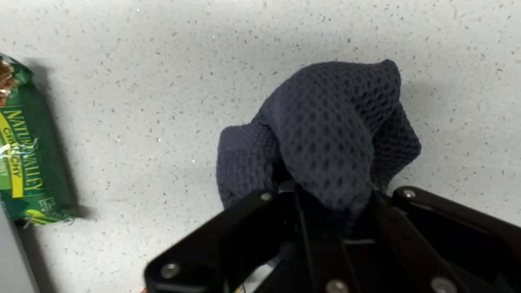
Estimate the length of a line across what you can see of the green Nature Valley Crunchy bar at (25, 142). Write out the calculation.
True size ≈ 12.6 cm
Edge pixels: (10, 58), (40, 224)
Apparent size = √((40 - 10)² + (224 - 58)²) = 169 px
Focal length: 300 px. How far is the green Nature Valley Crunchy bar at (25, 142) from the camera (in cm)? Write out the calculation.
Depth = focal length · true size / apparent size = 300 · 12.6 / 169 = 22.4 cm
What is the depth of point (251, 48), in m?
0.216
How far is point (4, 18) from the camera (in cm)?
20.8
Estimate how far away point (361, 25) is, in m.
0.213
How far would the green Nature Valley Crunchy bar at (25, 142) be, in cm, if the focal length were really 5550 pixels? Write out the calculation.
Depth = focal length · true size / apparent size = 5550 · 12.6 / 169 = 413.8 cm
